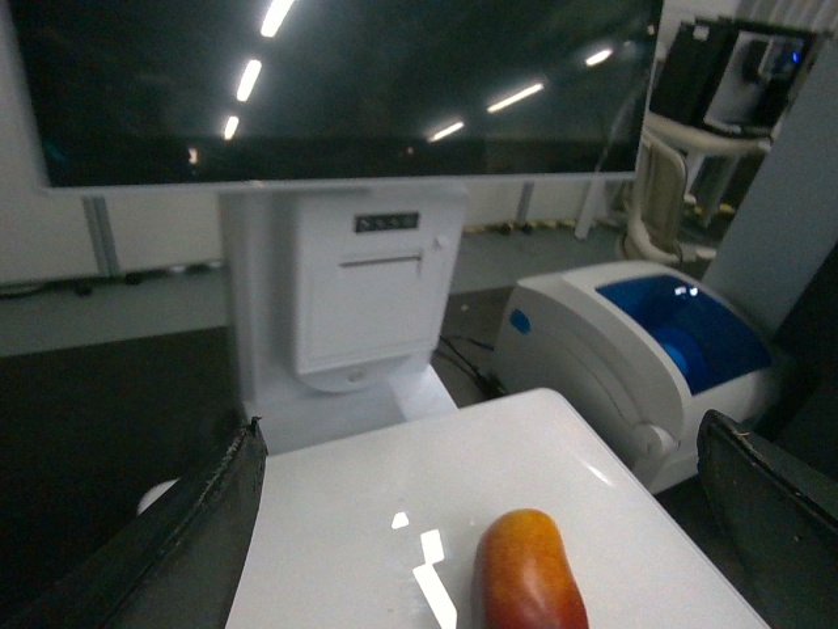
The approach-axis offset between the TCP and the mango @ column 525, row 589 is 0.096 m.
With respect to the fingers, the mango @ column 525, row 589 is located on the right.
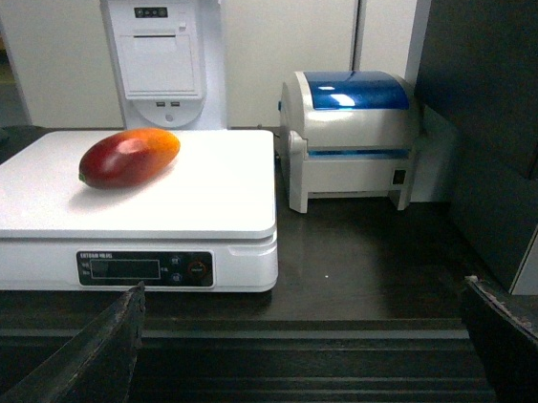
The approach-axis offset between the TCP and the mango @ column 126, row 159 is 0.295 m.
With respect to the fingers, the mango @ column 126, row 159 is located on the left.
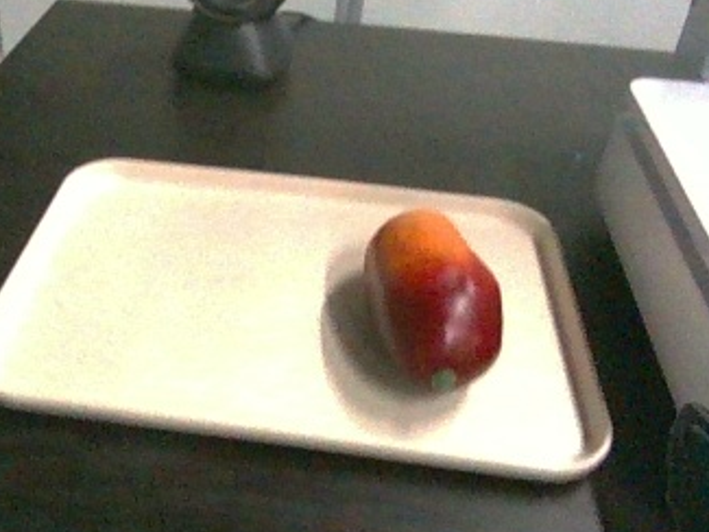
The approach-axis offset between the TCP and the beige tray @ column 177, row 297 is 0.328 m.
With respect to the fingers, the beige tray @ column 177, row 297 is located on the left.
